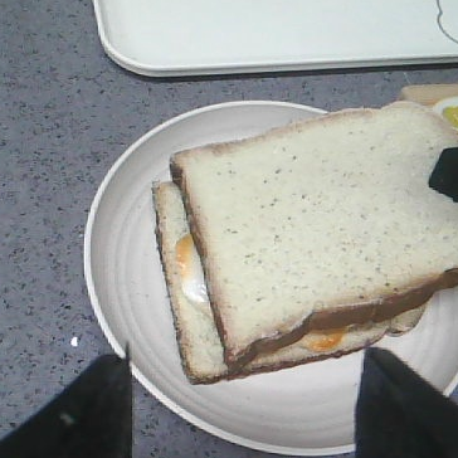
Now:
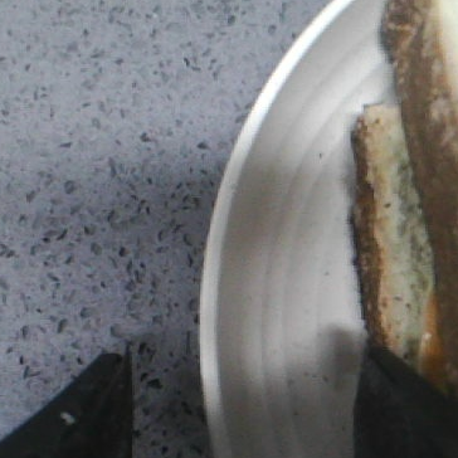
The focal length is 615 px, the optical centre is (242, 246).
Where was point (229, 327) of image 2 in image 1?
[97, 263]
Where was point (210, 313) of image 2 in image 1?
[88, 255]
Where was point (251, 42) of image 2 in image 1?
[107, 168]
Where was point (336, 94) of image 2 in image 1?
[144, 182]
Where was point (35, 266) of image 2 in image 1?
[10, 263]
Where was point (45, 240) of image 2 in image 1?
[14, 252]
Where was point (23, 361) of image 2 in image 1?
[5, 301]
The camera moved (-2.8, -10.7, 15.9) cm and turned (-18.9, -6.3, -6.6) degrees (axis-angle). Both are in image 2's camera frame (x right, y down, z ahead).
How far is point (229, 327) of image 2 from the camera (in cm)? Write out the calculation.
Same point in image 1: (97, 263)
Lens distortion: small
With the camera's turn undone = (97, 263) rotated by (18.9, 6.3, 6.6) degrees = (173, 42)
Disparity in y = 42 − 327 = -285 px
Pixels from centre = 42 − 246 = -204 px
Depth = (focal length × move down − pixels from centre × move ahead) ÷ disparity = (615 × (-10.7) − (-204) × 15.9) ÷ (-285) = (-6580.5 − (-3243.6)) ÷ (-285) = -3336.9 ÷ (-285) = 11.7 cm
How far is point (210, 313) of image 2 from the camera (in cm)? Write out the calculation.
Same point in image 1: (88, 255)
Lens distortion: small
With the camera's turn undone = (88, 255) rotated by (18.9, 6.3, 6.6) degrees = (164, 33)
Disparity in y = 33 − 313 = -280 px
Pixels from centre = 33 − 246 = -213 px
Depth = (focal length × move down − pixels from centre × move ahead) ÷ disparity = (615 × (-10.7) − (-213) × 15.9) ÷ (-280) = (-6580.5 − (-3386.7)) ÷ (-280) = -3193.8 ÷ (-280) = 11.4 cm
